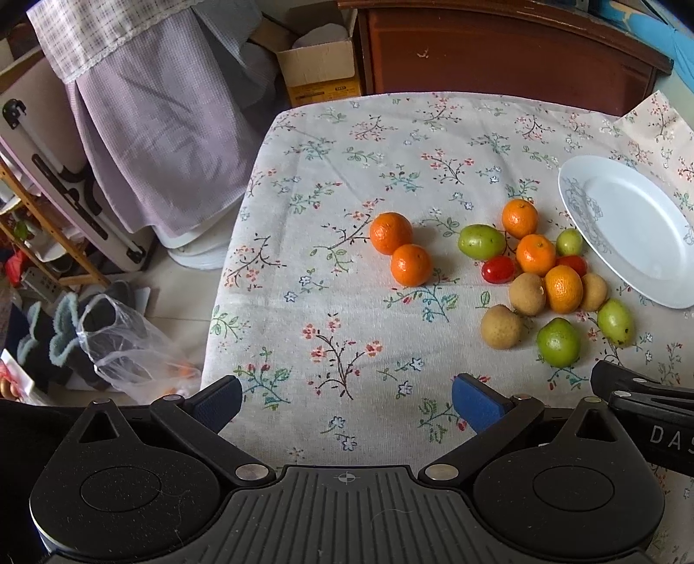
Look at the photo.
What depth would a depth sensor at the camera report for the surface at (475, 233)?
8.7 in

What depth would a depth sensor at the camera report for the surface at (539, 129)?
12.3 in

What depth would a depth sensor at the camera report for the surface at (431, 351)?
8.1 in

What depth would a depth sensor at the camera report for the surface at (124, 372)?
15.9 in

What depth would a depth sensor at the camera report for the surface at (137, 344)?
18.7 in

